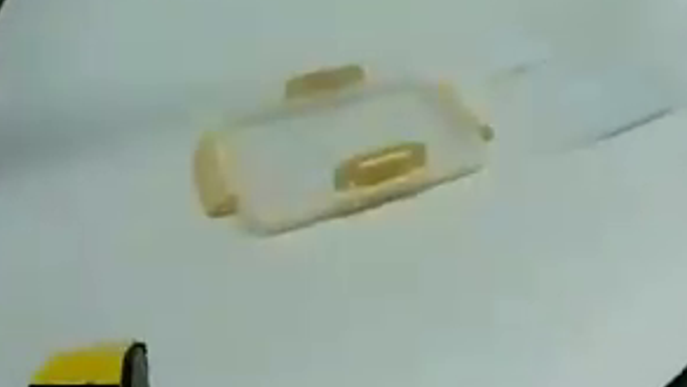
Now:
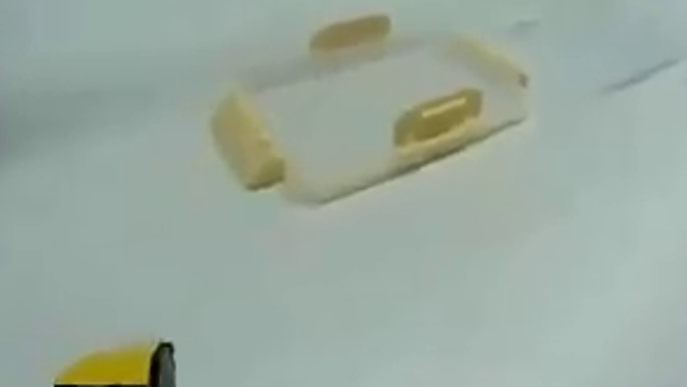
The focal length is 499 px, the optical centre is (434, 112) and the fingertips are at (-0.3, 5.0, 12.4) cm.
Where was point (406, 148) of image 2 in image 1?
[347, 193]
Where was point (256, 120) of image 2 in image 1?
[222, 158]
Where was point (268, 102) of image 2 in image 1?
[237, 140]
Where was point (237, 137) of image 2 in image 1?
[207, 171]
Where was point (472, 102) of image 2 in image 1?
[416, 154]
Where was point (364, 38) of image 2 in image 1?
[337, 85]
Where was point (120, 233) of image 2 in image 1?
[103, 244]
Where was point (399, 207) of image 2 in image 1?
[340, 245]
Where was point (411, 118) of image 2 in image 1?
[350, 167]
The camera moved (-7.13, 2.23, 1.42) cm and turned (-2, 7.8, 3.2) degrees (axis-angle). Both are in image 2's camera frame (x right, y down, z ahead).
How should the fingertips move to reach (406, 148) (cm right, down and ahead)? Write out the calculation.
In image 1: (347, 193)
Lens distortion: small
Corrected for the turn = (347, 193) rotated by (2, -7.8, -3.2) degrees = (280, 184)
Parallax in x = 280 - 406 = -126 px
Pixels from centre = 280 - 434 = -154 px
Depth = (focal length * move right - pixels from centre * move ahead) / parallax = (499 * (-7.13) - (-154) * 1.42) / (-126) = (-3557.87 - (-218.68)) / (-126) = -3339.19 / (-126) = 26.5 cm
Right of the camera = (x - centre x) * depth / focal length = (406 - 434) * 26.5 / 499 = -1.5 cm
Down from the camera = (y - centre y) * depth / focal length = (148 - 112) * 26.5 / 499 = 1.9 cm
From the fingertips = (right, down, depth) - fingertips = (-1.5, 1.9, 26.5) - (-0.3, 5.0, 12.4) = (-1.2, -3.1, 14.1) cm
Between the fingers? no
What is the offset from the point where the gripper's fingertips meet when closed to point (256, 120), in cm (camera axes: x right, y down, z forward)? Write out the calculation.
In image 1: (222, 158)
Lens distortion: noticeable, but triangulation still works here
Corrected for the turn = (222, 158) rotated by (2, -7.8, -3.2) degrees = (140, 158)
Parallax in x = 140 - 256 = -116 px
Pixels from centre = 140 - 434 = -294 px
Depth = (focal length * move right - pixels from centre * move ahead) / parallax = (499 * (-7.13) - (-294) * 1.42) / (-116) = (-3557.87 - (-417.48)) / (-116) = -3140.39 / (-116) = 27.1 cm
Right of the camera: about -10.1 cm
Down from the camera: about 0.5 cm
From the fingertips = (right, down, depth) - fingertips = (-10.1, 0.5, 27.1) - (-0.3, 5.0, 12.4) = (-9.8, -4.5, 14.7) cm
Between the fingers? no
